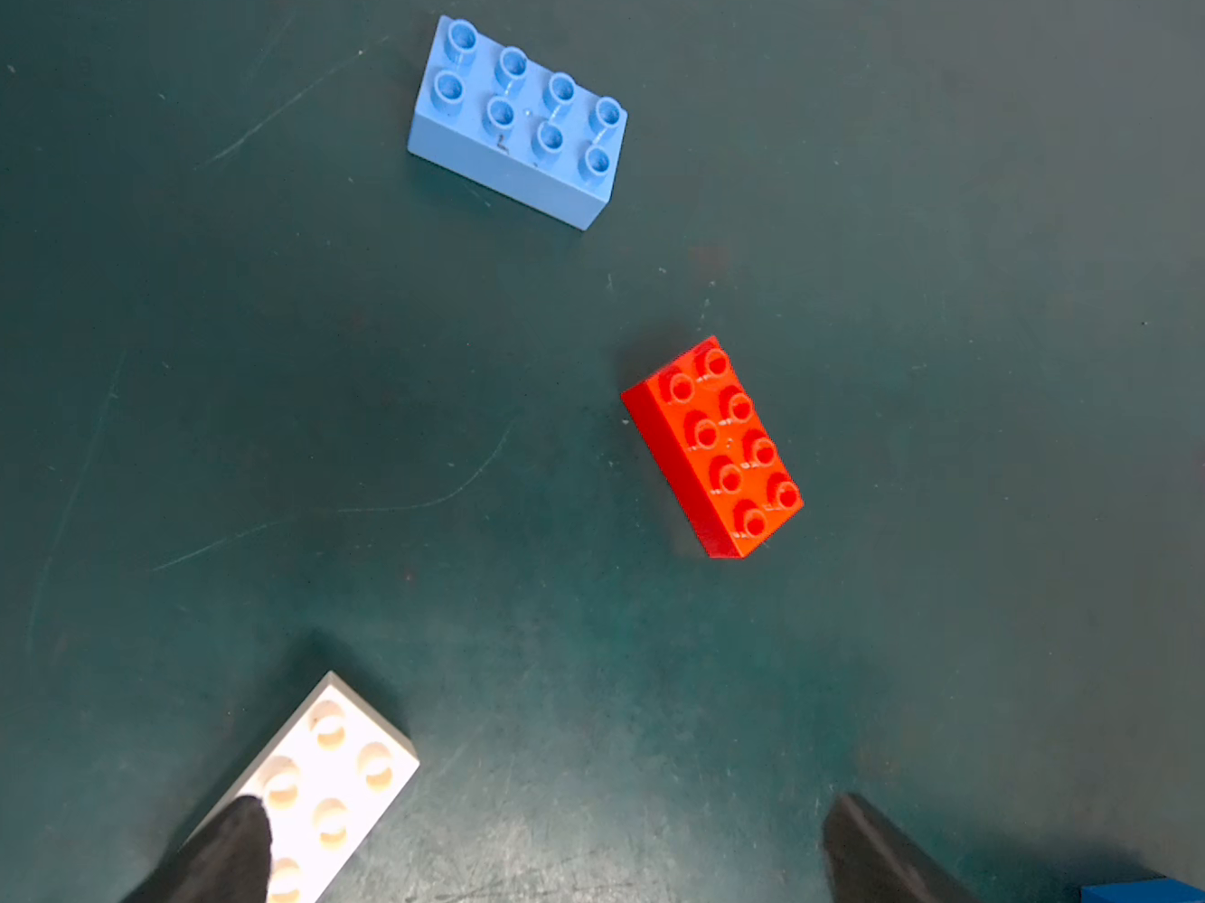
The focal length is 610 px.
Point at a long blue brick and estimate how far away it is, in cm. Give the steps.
Position in the image: (509, 124)
Opposite edges: (423, 79), (615, 167)
Size in the image = √((615 − 423)² + (167 − 79)²) = 211 px
Physical size ≈ 6.1 cm
Distance from the camera = focal length × physical size / size in the image = 610 × 6.1 / 211 = 17.6 cm
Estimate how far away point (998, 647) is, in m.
0.25
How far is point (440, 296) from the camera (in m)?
0.19
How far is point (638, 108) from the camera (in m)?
0.22
